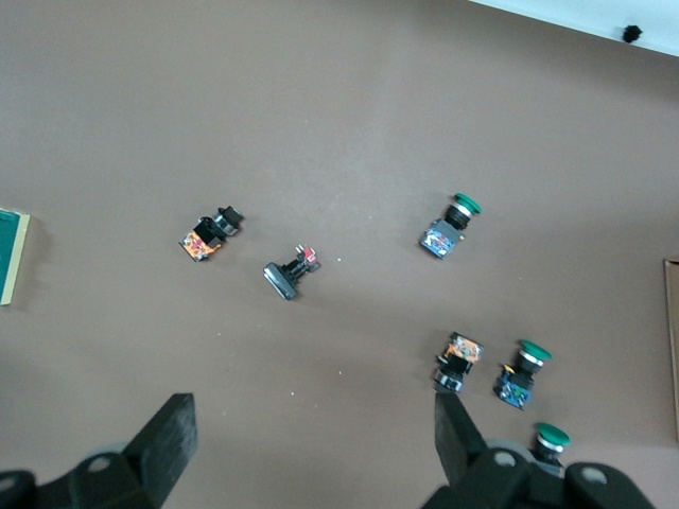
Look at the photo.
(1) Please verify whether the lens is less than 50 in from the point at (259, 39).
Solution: yep
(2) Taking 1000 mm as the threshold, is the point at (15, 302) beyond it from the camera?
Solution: nope
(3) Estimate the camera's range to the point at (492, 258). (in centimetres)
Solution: roughly 52.1 cm
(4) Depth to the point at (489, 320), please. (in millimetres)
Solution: roughly 524 mm
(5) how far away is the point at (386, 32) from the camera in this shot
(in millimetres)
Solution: roughly 514 mm
